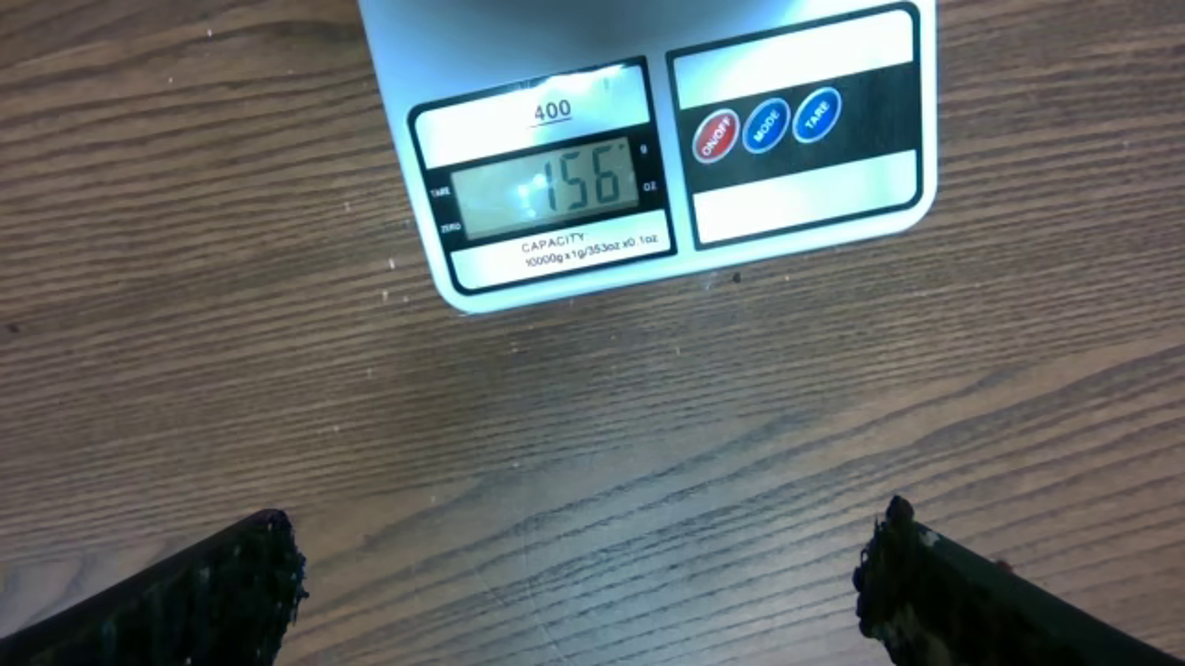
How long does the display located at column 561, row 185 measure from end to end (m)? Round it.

0.05

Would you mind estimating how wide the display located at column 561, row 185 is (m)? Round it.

0.02

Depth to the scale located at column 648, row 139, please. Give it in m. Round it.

0.17

